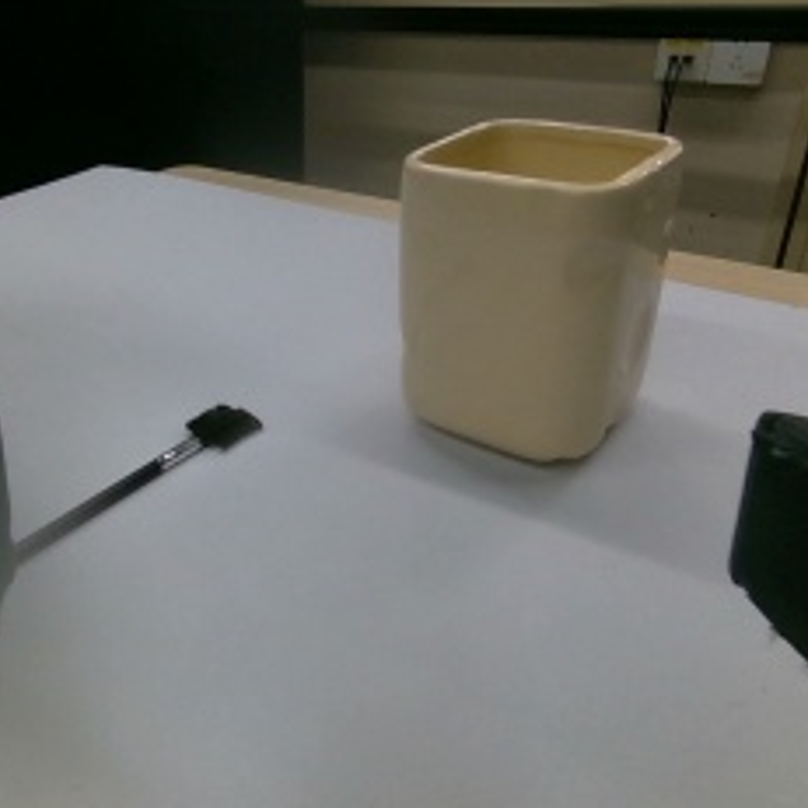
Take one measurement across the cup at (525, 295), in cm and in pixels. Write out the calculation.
Physical span ~ 13.4 cm
Endpoints: (506, 453), (547, 123)
Apparent span = sqrt((547 - 506)**2 + (453 - 123)**2) = 333 px
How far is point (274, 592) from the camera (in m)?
0.24
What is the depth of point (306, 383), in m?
0.36
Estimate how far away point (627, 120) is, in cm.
142.4
